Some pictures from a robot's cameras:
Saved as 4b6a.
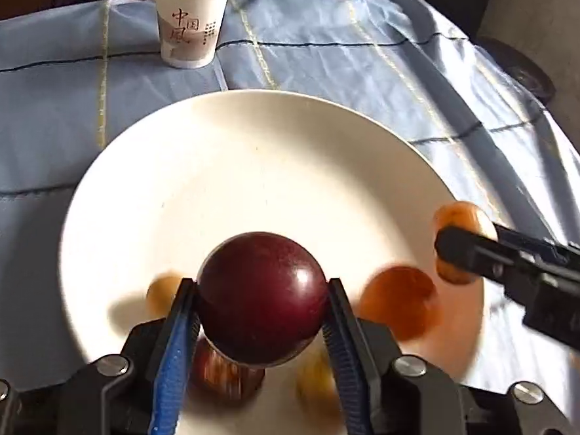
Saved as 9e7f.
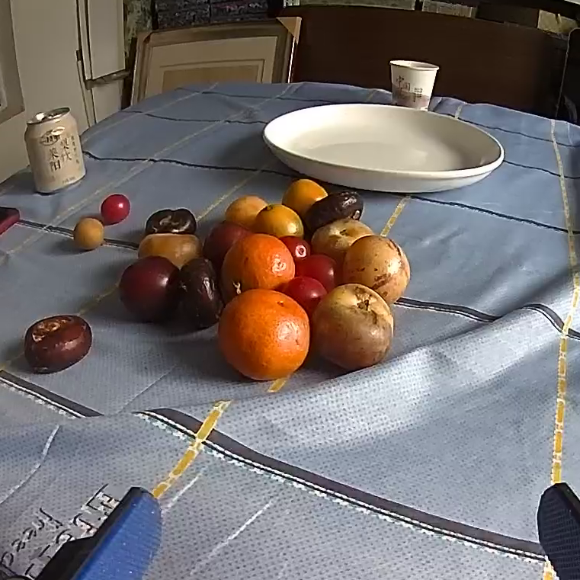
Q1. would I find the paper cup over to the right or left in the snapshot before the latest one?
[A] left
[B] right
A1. [A]

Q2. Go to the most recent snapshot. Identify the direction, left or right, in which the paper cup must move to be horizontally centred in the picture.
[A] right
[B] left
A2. [B]

